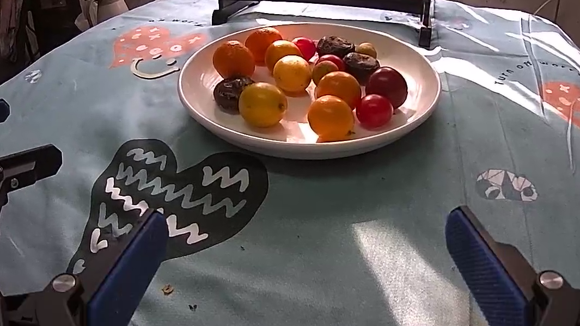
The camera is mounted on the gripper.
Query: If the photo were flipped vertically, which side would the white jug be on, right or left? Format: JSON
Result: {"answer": "left"}
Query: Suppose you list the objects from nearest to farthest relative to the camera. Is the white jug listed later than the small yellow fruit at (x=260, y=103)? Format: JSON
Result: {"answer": "yes"}
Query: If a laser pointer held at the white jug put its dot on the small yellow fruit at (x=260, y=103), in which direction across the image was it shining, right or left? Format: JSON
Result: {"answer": "right"}
